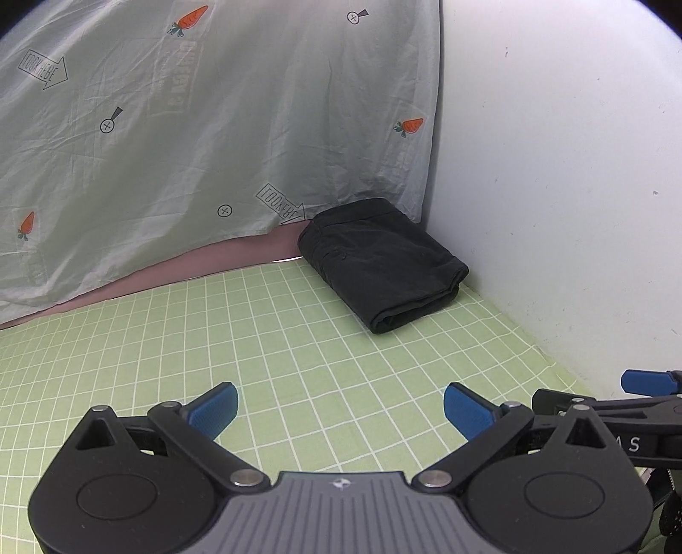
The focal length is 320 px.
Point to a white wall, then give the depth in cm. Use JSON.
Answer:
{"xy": [554, 171], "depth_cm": 33.7}

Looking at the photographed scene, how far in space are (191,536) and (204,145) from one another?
0.587m

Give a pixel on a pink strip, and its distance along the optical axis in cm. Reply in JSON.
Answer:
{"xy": [205, 266], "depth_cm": 60.2}

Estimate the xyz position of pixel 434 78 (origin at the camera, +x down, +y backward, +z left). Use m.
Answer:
(-0.451, -0.475, -0.182)

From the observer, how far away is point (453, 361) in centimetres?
40.5

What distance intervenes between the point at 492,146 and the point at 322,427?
19.34 inches

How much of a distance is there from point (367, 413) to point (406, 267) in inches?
10.76

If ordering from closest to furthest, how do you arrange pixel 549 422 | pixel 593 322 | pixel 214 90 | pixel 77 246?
pixel 549 422, pixel 593 322, pixel 214 90, pixel 77 246

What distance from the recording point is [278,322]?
47.4cm

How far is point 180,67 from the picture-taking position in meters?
0.361

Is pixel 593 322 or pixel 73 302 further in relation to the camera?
pixel 73 302

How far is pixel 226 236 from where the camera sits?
59.8 centimetres

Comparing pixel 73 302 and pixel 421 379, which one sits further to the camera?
pixel 73 302

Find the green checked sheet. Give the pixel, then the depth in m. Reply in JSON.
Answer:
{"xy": [277, 341], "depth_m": 0.437}

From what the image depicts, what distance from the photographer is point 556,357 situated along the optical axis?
40.4 centimetres

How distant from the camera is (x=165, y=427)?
0.249 ft

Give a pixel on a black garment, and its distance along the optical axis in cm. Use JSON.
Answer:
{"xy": [382, 262], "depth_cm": 51.9}

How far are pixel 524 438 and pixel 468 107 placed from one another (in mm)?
570

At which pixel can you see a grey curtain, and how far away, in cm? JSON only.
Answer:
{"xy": [192, 141], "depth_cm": 46.2}

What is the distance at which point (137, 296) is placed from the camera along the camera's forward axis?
54.4 cm

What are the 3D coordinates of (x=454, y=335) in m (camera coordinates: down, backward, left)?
(0.035, -0.450, -0.169)

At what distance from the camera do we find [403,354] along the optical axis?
416mm
